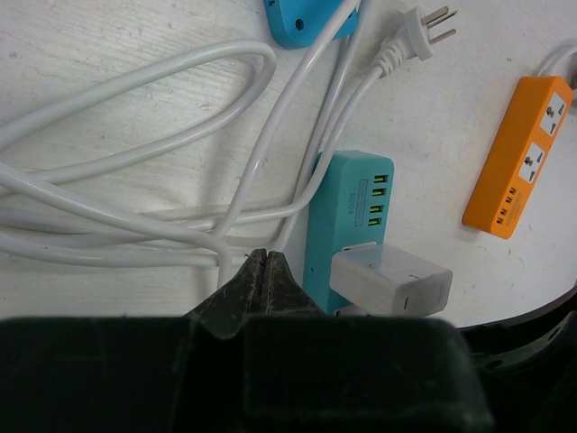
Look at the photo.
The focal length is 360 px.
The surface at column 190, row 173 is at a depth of 206 mm.
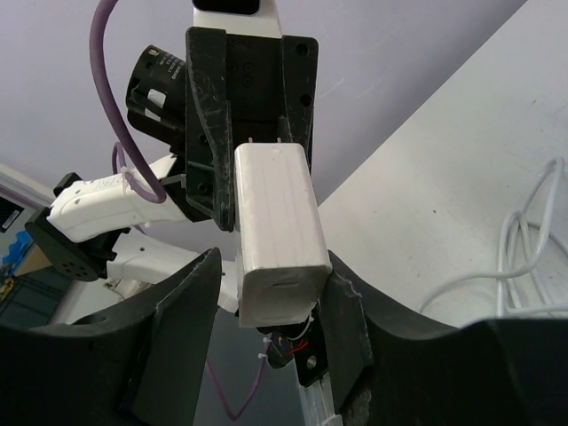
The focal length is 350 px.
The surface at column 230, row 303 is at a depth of 507 mm.
